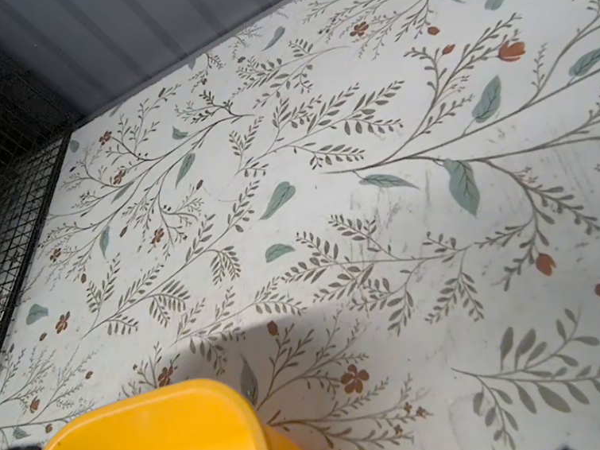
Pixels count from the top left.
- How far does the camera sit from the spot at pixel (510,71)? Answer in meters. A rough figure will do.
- approximately 0.31 meters
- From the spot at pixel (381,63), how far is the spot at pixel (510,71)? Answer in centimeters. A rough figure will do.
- approximately 9 centimeters
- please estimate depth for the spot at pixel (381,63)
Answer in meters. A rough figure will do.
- approximately 0.37 meters
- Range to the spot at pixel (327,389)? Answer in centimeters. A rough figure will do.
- approximately 29 centimeters
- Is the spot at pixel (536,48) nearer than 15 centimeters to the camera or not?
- no
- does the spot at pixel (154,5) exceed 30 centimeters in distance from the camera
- yes
